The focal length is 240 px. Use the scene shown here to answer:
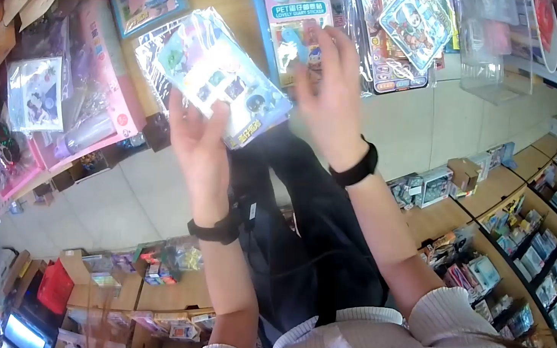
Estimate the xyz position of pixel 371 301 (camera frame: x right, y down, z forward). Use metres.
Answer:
(0.170, 0.231, 0.356)

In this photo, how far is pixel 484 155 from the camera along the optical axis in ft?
4.519

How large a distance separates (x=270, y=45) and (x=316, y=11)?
72 mm

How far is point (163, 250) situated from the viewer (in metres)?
1.233

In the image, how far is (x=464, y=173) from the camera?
4.334 ft

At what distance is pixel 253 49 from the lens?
0.281m

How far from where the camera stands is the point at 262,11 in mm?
223

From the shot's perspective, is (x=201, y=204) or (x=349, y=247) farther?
(x=349, y=247)

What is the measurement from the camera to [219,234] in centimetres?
27.8

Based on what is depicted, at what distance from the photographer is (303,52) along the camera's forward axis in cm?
25.3

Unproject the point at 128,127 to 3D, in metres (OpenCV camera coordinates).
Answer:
(-0.194, -0.060, 0.256)

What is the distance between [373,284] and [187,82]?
44.0 cm

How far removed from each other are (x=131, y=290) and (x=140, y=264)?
0.272 meters

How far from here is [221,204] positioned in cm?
27.4

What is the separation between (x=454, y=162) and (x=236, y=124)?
5.711ft

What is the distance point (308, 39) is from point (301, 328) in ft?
1.460

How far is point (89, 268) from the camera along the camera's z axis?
3.962ft

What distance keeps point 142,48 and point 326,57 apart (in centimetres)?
23.1

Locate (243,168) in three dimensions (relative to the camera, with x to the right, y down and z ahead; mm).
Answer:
(-91, -14, 617)
